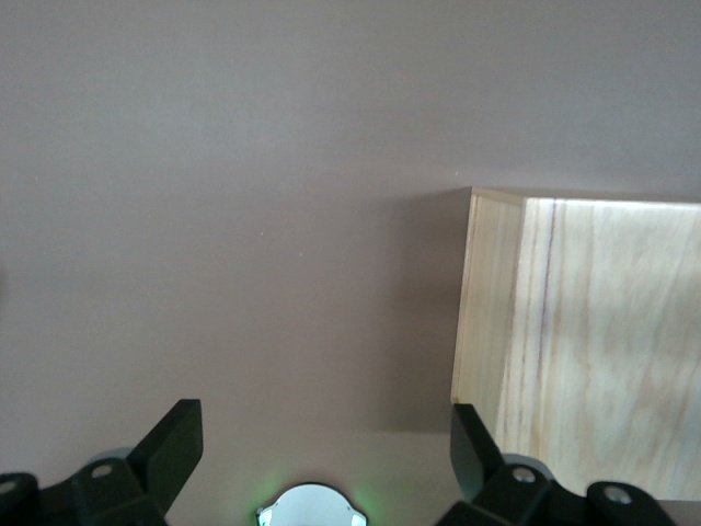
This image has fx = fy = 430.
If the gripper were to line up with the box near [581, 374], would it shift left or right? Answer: right
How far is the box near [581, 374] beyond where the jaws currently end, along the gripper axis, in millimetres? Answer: about 288 millimetres
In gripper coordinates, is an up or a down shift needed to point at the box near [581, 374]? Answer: down
